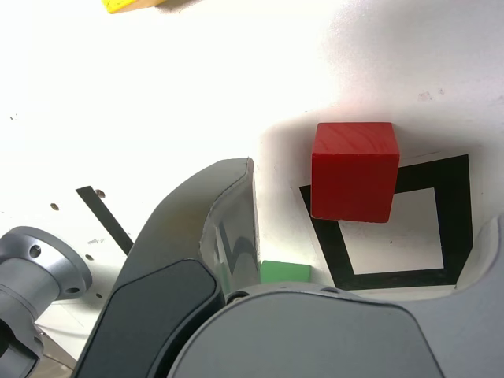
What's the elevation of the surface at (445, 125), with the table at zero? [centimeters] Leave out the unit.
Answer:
0.0
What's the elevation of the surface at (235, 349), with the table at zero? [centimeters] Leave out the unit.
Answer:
14.8
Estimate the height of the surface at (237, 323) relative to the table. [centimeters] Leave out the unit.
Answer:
14.3
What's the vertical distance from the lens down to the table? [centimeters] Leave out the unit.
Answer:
17.4
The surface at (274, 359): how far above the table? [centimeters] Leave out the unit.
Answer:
14.8
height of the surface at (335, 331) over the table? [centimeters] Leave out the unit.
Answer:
14.2
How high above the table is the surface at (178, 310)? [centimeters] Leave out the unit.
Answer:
14.1
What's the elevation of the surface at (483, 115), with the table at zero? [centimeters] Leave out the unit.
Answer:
0.0
